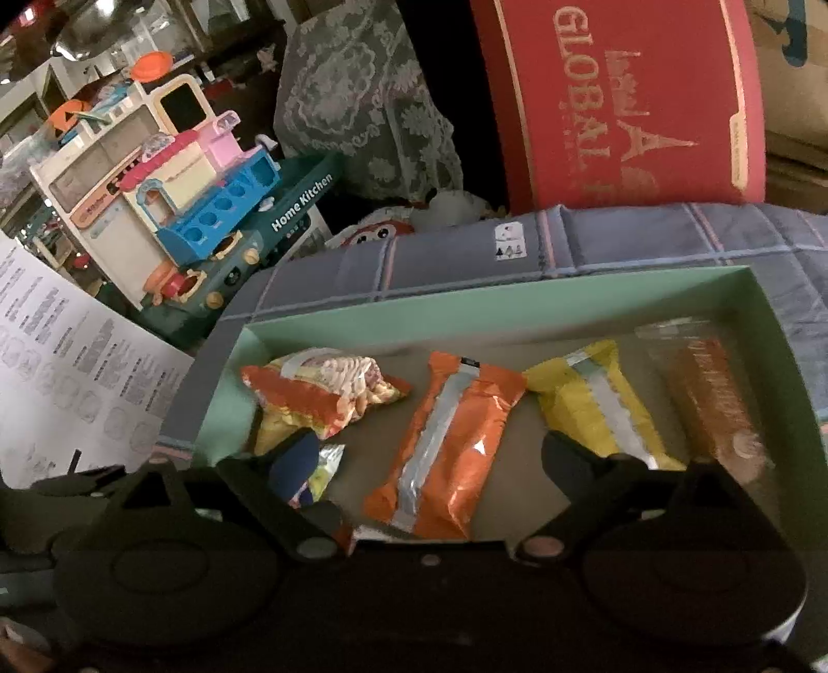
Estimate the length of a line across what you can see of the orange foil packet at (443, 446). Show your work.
Actual size: about 5.3 cm
Edge pixels: (407, 432), (491, 465)
Apparent size = sqrt((491 - 407)^2 + (465 - 432)^2) = 90 px
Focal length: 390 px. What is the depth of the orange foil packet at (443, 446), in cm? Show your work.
Distance = focal length * actual size / apparent size = 390 * 5.3 / 90 = 23.0 cm
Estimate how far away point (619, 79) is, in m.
0.308
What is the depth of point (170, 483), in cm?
6.5
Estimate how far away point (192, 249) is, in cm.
58.9
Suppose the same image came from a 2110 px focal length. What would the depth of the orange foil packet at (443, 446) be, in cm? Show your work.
Distance = focal length * actual size / apparent size = 2110 * 5.3 / 90 = 124.3 cm
